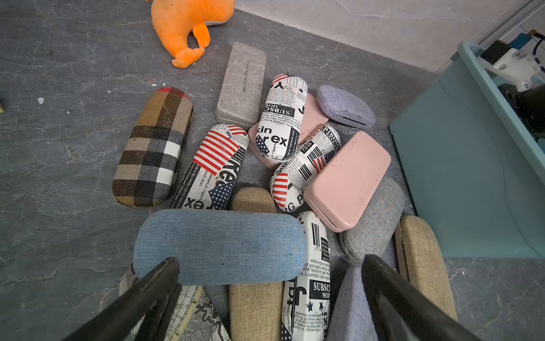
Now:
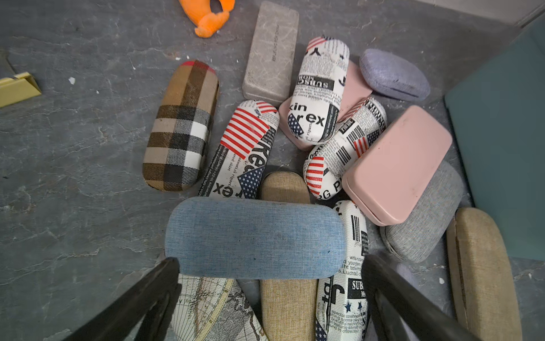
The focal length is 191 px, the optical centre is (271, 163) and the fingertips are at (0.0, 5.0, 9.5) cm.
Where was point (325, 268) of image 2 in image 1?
[288, 269]
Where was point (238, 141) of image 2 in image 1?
[210, 159]
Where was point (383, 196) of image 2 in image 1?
[337, 204]
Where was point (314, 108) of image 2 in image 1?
[278, 131]
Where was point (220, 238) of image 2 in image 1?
[190, 245]
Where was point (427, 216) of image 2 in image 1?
[376, 223]
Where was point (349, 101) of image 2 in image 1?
[309, 126]
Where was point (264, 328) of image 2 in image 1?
[232, 338]
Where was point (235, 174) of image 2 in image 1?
[206, 189]
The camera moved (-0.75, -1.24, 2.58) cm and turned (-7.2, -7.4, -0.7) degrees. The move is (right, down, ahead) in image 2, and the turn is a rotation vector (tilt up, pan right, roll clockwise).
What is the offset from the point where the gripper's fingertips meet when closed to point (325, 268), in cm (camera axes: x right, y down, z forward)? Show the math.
In image 1: (288, 269)
Lens distortion: small
Corrected for the turn = (288, 269) rotated by (7.2, 7.4, 0.7) degrees = (310, 241)
Parallax in y = 241 - 268 = -27 px
Pixels from centre = 241 - 163 = 78 px
Depth = (focal length × move down - pixels from centre × move ahead) / parallax = (191 × (-1.24) - 78 × 2.58) / (-27) = (-236.84 - 201.24) / (-27) = -438.08 / (-27) = 16.2 cm
Right of the camera ≈ 4.6 cm
Down from the camera ≈ 8.4 cm
From the fingertips = (right, down, depth) - fingertips = (4.6, 8.4, 16.2) - (0.0, 5.0, 9.5) = (4.6, 3.4, 6.7) cm
Between the fingers? no
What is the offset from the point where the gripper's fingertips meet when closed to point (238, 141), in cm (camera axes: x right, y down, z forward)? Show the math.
In image 1: (210, 159)
Lens distortion: small
Corrected for the turn = (210, 159) rotated by (7.2, 7.4, 0.7) degrees = (236, 135)
Parallax in y = 135 - 141 = -6 px, too small to triangulate
Depth by eye ≈ 22.3 cm
Right of the camera ≈ -3.9 cm
Down from the camera ≈ -2.4 cm
From the fingertips = (right, down, depth) - fingertips = (-3.9, -2.4, 22.3) - (0.0, 5.0, 9.5) = (-3.9, -7.4, 12.8) cm
Between the fingers? no
